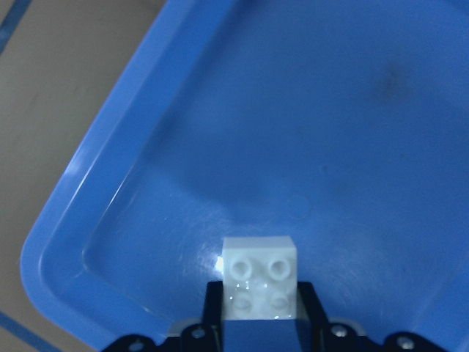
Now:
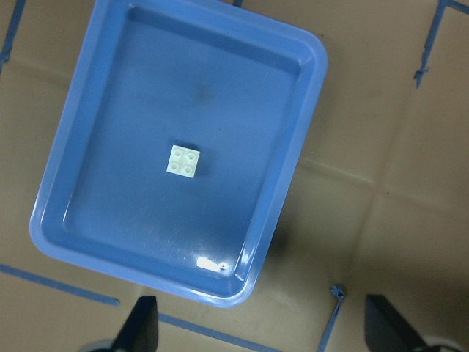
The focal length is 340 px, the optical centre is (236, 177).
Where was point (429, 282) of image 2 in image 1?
out of view
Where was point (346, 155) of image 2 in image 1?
out of view
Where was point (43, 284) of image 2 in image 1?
[29, 339]
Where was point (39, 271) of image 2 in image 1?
[26, 317]
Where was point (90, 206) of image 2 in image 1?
[135, 234]
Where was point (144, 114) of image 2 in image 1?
[272, 96]
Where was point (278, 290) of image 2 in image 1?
out of view
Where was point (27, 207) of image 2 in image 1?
[31, 207]
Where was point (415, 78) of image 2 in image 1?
out of view
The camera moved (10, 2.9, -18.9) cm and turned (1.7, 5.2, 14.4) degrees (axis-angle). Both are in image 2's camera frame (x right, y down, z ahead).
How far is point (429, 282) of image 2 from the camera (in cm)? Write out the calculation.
In image 1: out of view, so can't triangulate
Depth ≈ 43.9 cm
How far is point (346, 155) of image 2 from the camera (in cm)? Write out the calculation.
In image 1: out of view, so can't triangulate
Depth ≈ 42.3 cm
